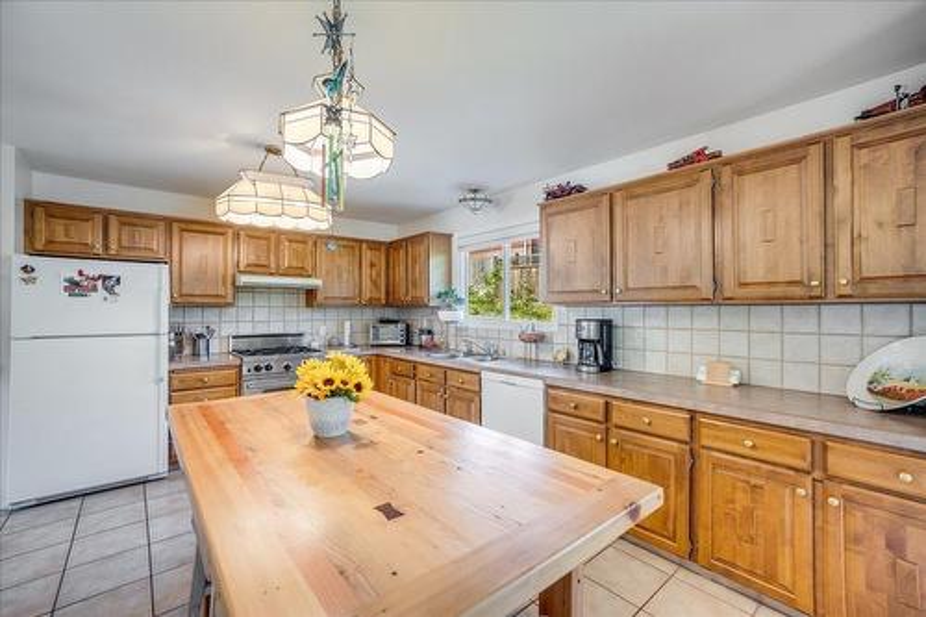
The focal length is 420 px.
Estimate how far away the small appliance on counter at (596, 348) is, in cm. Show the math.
Opposite edges: (594, 318), (594, 372)
Real size ≈ 37.1 cm
Apparent size = 372 − 318 = 54 px
Distance = focal length × real size / apparent size = 420 × 37.1 / 54 = 288.6 cm
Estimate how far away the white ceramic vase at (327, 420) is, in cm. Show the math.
Opposite edges: (305, 408), (353, 408)
Real size ≈ 18.4 cm
Apparent size = 353 − 305 = 48 px
Distance = focal length × real size / apparent size = 420 × 18.4 / 48 = 161.0 cm
